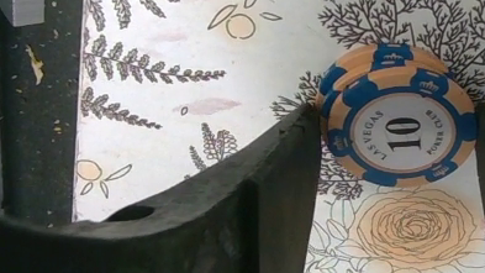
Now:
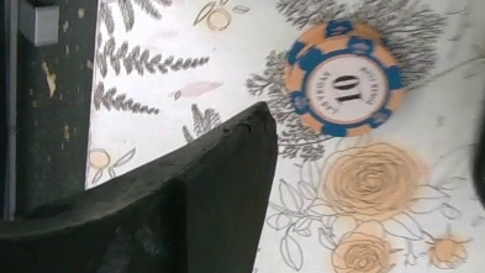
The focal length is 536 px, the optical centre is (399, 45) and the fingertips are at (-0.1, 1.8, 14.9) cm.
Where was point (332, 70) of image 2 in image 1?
[386, 110]
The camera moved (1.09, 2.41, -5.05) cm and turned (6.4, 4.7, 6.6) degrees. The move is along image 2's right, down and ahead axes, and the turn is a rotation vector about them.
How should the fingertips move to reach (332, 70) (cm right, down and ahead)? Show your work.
Match in image 1: (386, 110)
Lens distortion: small
With the camera's turn undone = (386, 110) rotated by (-6.4, -4.7, -6.6) degrees = (352, 176)
Shift in y = 176 - 70 = 106 px
Pixels from centre = 176 - 45 = 131 px
Depth = (focal length · move down - pixels from centre · move ahead) / shift = (536 · 2.41 - 131 · (-5.05)) / 106 = (1291.76 - (-661.55)) / 106 = 1953.31 / 106 = 18.4 cm
Right of the camera = (x - centre x) · depth / focal length = (332 - 399) · 18.4 / 536 = -2.3 cm
Down from the camera = (y - centre y) · depth / focal length = (70 - 45) · 18.4 / 536 = 0.9 cm
From the fingertips = (right, down, depth) - fingertips = (-2.3, 0.9, 18.4) - (-0.1, 1.8, 14.9) = (-2.2, -0.9, 3.5) cm
Between the fingers? no
